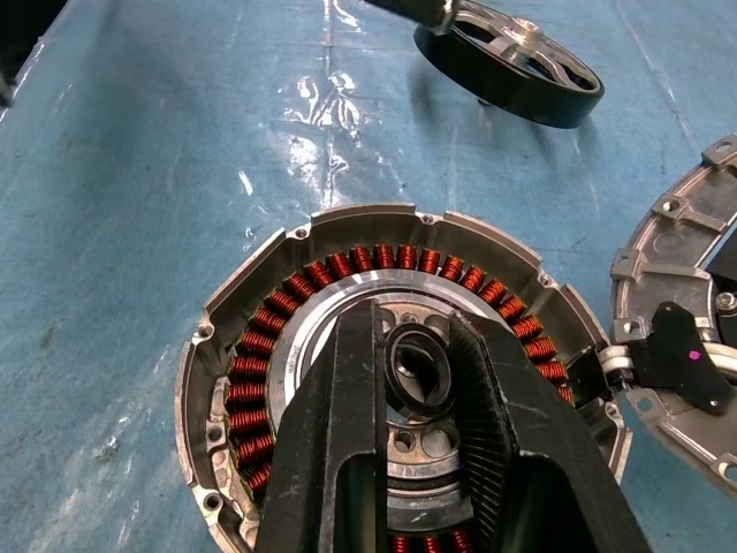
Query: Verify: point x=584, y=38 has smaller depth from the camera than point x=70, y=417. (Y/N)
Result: N
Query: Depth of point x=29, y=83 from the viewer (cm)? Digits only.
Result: 18.6
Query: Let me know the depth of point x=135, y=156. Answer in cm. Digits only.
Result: 16.8
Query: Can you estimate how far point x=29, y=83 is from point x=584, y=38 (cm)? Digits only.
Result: 27.9
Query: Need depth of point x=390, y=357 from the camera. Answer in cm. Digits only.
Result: 9.2
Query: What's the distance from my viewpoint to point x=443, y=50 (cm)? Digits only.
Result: 17.0
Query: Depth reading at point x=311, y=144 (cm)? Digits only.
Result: 18.1
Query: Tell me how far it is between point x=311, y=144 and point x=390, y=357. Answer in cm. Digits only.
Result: 11.6
